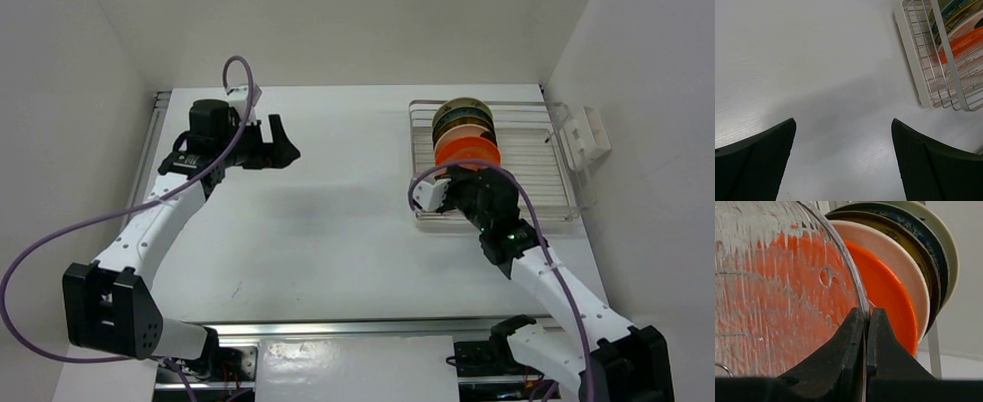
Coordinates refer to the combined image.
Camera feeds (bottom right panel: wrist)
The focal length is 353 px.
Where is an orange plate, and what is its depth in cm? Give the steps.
Position in the image: (888, 296)
Opposite edges: (850, 240), (917, 336)
Span in the image = sqrt((917 - 850)^2 + (336 - 240)^2) = 117 px
Physical span ≈ 8.6 cm
Distance = focal length * physical span / span in the image = 353 * 8.6 / 117 = 25.9 cm
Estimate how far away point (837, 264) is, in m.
0.161
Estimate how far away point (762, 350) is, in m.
0.181
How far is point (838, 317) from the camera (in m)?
0.163
